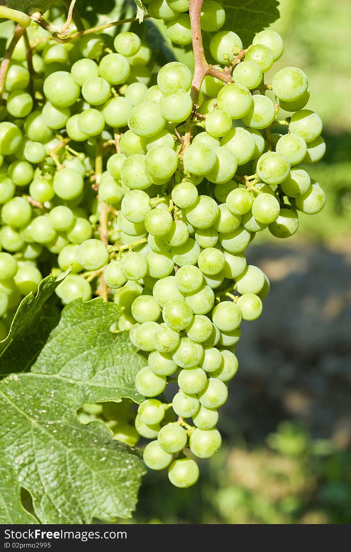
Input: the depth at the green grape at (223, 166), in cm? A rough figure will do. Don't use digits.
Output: thirty-four centimetres
